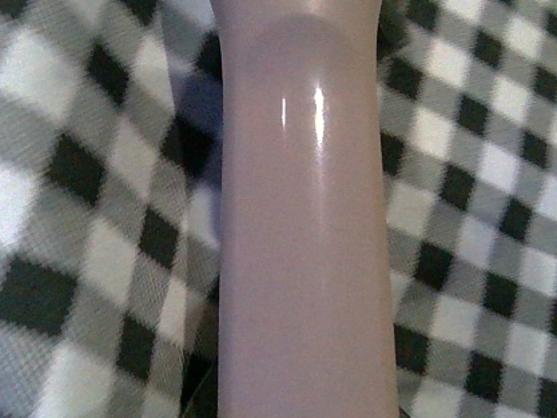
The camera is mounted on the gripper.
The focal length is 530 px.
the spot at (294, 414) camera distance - 2.6 inches
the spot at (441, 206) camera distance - 5.4 inches
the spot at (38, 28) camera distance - 3.4 inches
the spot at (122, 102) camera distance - 4.0 inches
